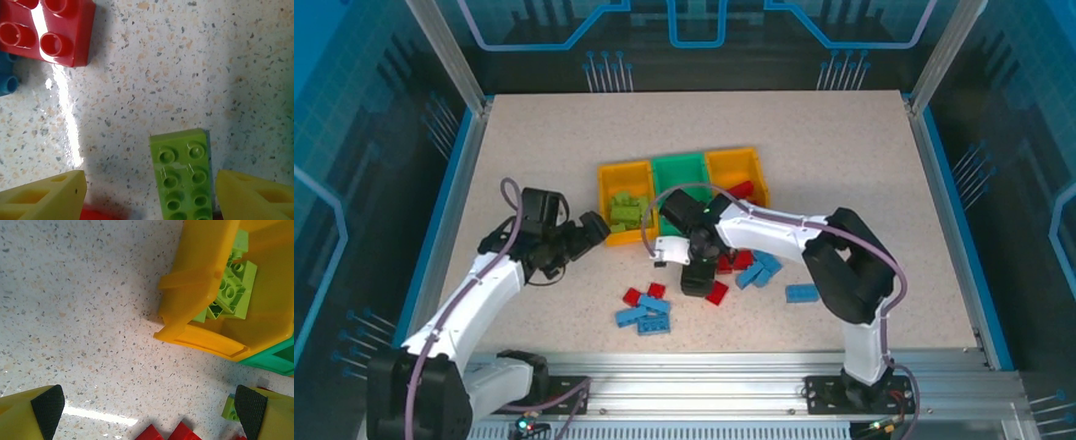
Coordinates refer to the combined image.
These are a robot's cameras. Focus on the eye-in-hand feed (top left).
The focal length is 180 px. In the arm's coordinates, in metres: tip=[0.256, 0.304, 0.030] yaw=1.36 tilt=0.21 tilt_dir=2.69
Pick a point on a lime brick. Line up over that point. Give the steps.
Lime brick: pixel (183, 178)
Spot straight below the gripper: (149, 169)
Gap right in the image ~ 0.020 m
Gap up in the image ~ -0.008 m
Image right, in the arm's axes = (cos(yaw), sin(yaw)) = (cos(1.36), sin(1.36)) = (0.209, 0.978)
Image up, in the arm's axes = (-sin(yaw), cos(yaw)) = (-0.978, 0.209)
Move = gap right * image right + gap up * image up = 0.020 * (0.209, 0.978) + (-0.008) * (-0.978, 0.209) = (0.012, 0.018) m
New position = tip + move = (0.256, 0.304) + (0.012, 0.018) = (0.268, 0.322) m
Length of the move = sqrt(0.012**2 + 0.018**2) = 0.022 m
Already lined up (within 0.02 m)? 0.022 >= 0.02, so no
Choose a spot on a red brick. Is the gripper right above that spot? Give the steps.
Red brick: pixel (46, 27)
Spot straight below the gripper: (149, 169)
Gap right in the image ~ -0.042 m
Gap up in the image ~ 0.072 m
Image right, in the arm's axes = (cos(yaw), sin(yaw)) = (cos(1.36), sin(1.36)) = (0.209, 0.978)
Image up, in the arm's axes = (-sin(yaw), cos(yaw)) = (-0.978, 0.209)
Move = gap right * image right + gap up * image up = -0.042 * (0.209, 0.978) + 0.072 * (-0.978, 0.209) = (-0.079, -0.026) m
New position = tip + move = (0.256, 0.304) + (-0.079, -0.026) = (0.177, 0.278) m
Length of the move = sqrt((-0.079)**2 + (-0.026)**2) = 0.083 m
Lined up (within 0.02 m)? 0.083 >= 0.02, so no
